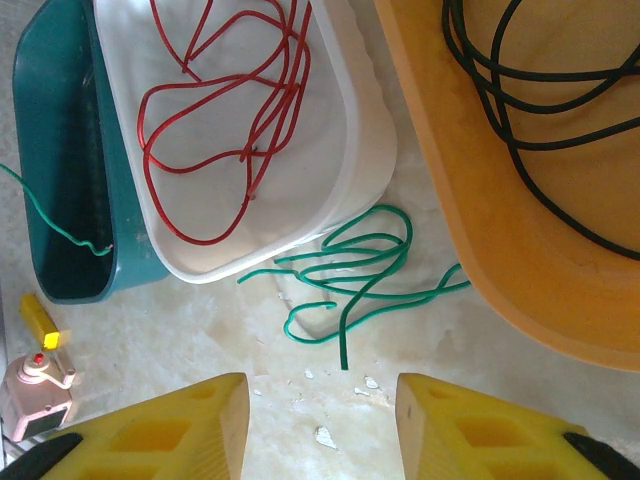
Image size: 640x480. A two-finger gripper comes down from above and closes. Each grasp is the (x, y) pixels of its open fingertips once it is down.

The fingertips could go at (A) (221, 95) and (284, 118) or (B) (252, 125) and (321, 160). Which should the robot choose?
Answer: B

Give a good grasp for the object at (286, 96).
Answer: [[272, 105], [321, 118]]

